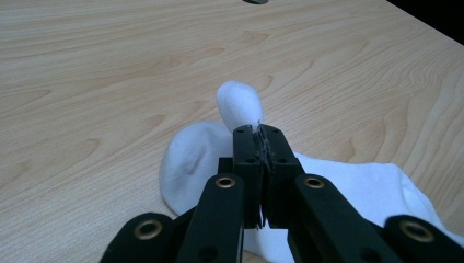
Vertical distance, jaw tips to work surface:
6 cm.
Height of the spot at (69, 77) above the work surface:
0 cm.
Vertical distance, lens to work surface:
15 cm.
